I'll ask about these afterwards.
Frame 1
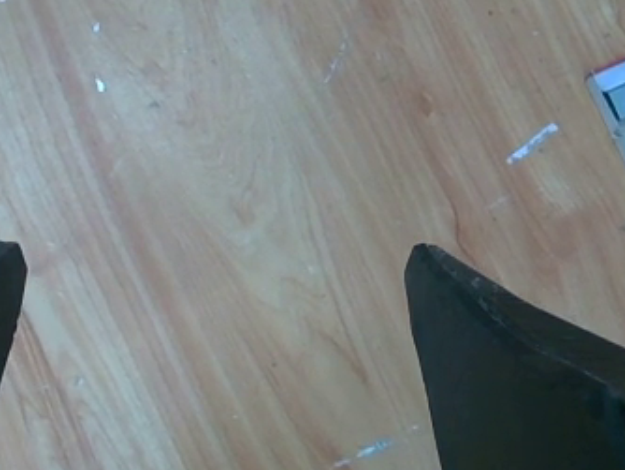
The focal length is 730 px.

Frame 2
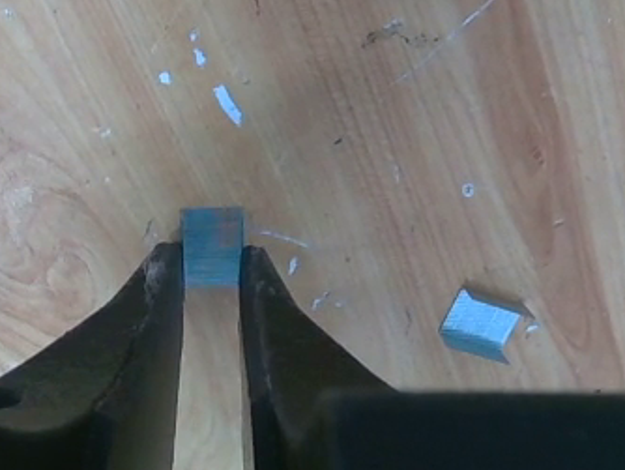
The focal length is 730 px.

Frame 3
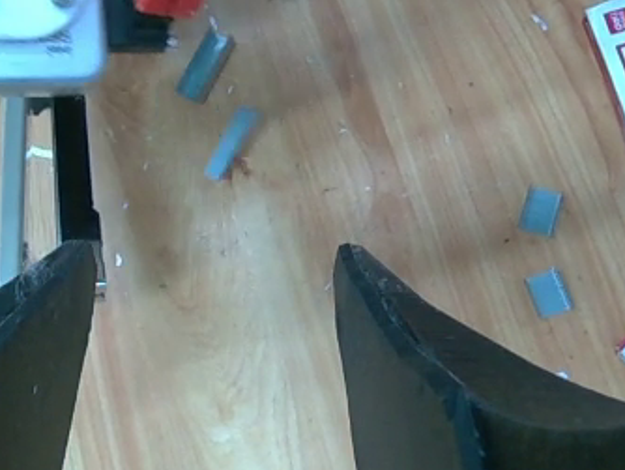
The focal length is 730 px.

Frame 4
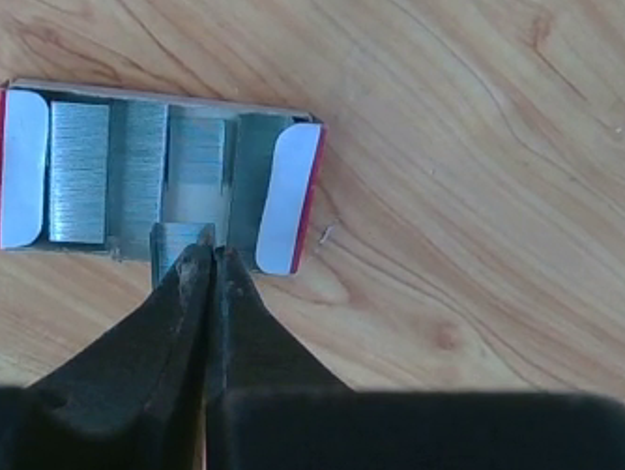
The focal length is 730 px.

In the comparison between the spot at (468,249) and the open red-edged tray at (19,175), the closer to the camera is the open red-edged tray at (19,175).
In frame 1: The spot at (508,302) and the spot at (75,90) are 25 centimeters apart.
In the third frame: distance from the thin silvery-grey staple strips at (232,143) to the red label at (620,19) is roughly 17 centimeters
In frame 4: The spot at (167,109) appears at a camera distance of 16 centimeters.
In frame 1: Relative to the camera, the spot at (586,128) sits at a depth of 32 centimeters.
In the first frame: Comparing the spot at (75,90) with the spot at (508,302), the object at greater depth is the spot at (75,90).
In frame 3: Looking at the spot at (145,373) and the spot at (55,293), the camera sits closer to the spot at (55,293).
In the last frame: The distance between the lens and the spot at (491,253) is 20 centimeters.
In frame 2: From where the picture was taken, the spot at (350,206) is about 15 centimeters away.
